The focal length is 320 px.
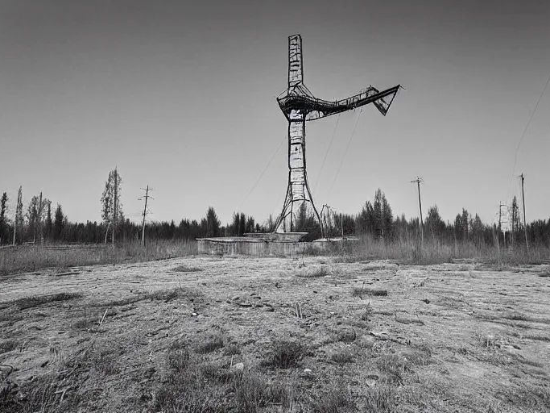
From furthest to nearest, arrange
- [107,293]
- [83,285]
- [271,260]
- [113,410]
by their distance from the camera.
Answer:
[271,260] → [83,285] → [107,293] → [113,410]

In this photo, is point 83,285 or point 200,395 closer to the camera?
point 200,395

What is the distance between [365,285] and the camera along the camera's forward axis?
616 centimetres

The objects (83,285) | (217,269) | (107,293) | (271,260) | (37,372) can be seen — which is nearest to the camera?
(37,372)

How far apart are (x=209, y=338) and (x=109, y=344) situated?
0.91 metres

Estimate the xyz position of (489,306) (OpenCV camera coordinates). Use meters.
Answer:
(2.96, 1.39, 4.37)

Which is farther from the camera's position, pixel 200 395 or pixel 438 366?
pixel 438 366

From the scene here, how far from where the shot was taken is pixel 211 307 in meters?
4.34

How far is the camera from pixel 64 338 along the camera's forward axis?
309 centimetres

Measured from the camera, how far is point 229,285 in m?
6.13

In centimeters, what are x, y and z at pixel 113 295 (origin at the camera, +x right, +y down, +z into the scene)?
(-265, 146, 518)

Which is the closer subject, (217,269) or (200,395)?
(200,395)

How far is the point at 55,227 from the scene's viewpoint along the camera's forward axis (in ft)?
145

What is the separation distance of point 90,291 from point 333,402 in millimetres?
5123

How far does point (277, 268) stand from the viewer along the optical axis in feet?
31.2

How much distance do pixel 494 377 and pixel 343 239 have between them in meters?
13.0

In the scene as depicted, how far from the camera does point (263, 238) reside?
15359 millimetres

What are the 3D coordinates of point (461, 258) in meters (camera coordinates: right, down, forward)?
(7.34, 2.06, 12.47)

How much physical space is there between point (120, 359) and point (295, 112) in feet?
48.3

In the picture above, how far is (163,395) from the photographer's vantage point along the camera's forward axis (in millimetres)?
2073

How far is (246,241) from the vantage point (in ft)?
47.5

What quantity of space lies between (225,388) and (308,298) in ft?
9.50

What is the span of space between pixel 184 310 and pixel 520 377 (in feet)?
11.6
